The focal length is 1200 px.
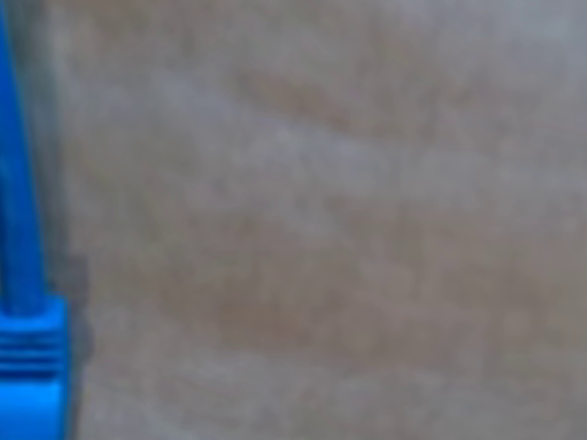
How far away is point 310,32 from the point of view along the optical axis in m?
0.194

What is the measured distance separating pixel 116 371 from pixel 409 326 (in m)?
0.054

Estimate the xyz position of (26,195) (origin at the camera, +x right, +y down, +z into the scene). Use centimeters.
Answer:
(-4.4, -0.4, 20.1)

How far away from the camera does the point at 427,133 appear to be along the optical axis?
19.8 centimetres

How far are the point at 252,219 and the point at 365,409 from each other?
41 mm

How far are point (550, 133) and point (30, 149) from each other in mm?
87

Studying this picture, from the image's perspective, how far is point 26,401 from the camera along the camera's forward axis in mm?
211

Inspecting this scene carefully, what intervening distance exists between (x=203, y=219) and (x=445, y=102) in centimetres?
4.6

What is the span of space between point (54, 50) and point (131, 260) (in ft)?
0.126

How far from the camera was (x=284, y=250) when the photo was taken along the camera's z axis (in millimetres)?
208

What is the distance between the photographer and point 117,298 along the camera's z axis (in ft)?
0.705

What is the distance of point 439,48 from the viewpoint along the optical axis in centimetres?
19.2

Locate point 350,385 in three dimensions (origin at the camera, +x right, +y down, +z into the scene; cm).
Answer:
(1.0, 3.0, 21.6)

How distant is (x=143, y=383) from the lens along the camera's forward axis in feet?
0.724

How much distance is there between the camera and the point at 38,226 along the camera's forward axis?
0.206 metres

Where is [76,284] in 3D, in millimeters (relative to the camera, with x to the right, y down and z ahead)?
(-38, 11, 215)

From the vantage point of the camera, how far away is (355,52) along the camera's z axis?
7.64 inches

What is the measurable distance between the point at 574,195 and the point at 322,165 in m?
0.042
